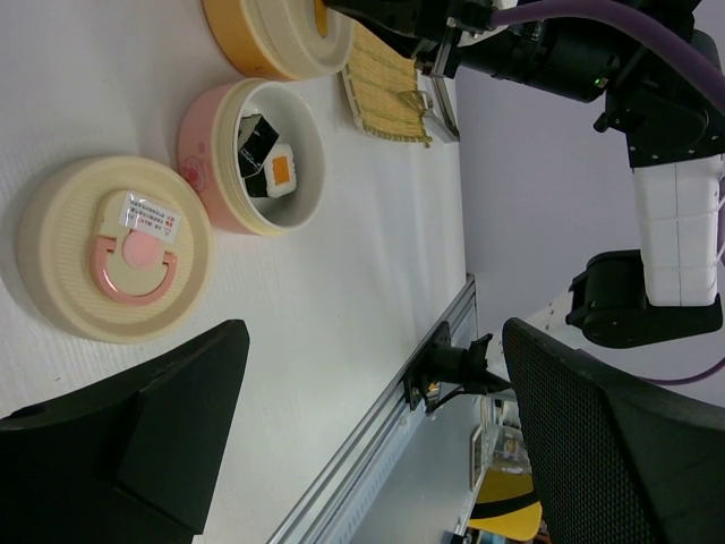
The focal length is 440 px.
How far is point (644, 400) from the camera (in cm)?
7.9
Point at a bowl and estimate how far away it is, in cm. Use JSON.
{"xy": [210, 127], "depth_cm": 28.9}
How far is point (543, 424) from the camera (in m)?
0.114
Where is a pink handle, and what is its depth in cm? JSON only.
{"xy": [104, 246], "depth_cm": 25.2}
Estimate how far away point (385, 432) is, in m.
0.645
